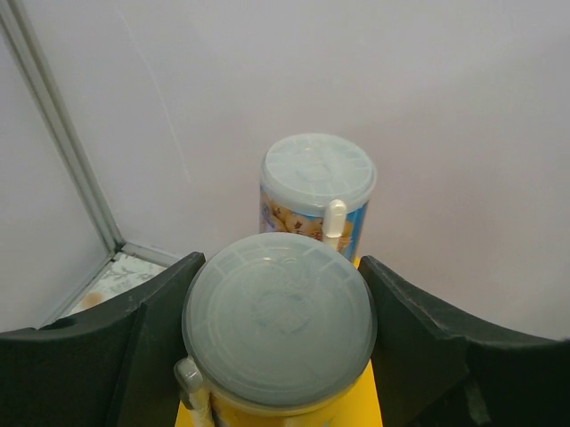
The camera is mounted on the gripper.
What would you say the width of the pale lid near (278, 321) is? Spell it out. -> Six centimetres
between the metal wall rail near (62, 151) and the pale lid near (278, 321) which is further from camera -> The metal wall rail
